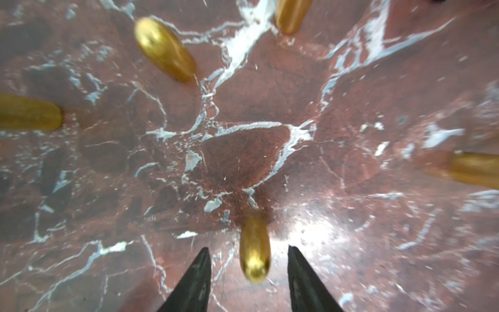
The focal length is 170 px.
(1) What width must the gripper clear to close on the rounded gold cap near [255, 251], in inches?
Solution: approximately 0.7 inches
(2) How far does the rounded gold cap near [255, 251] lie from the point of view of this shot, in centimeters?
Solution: approximately 9.1 centimeters
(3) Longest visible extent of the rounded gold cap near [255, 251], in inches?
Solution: approximately 1.5 inches
